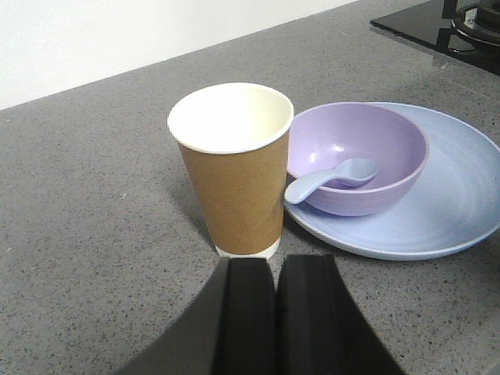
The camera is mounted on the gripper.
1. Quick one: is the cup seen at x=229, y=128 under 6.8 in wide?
yes
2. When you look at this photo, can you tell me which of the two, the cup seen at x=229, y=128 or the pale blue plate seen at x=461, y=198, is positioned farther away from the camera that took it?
the pale blue plate
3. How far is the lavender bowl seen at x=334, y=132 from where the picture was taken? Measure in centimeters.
45.0 cm
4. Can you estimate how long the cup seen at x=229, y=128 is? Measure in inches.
5.6 in
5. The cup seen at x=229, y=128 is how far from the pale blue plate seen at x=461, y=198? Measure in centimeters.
22.6 cm
